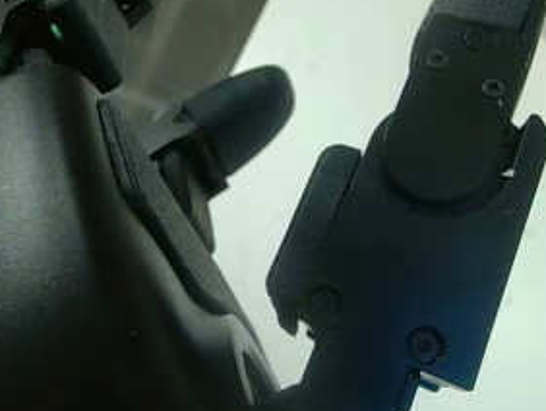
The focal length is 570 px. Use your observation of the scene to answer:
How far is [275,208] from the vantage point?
49.5cm

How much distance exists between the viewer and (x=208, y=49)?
2.066 m

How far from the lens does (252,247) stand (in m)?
0.505

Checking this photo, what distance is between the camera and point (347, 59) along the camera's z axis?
476 millimetres
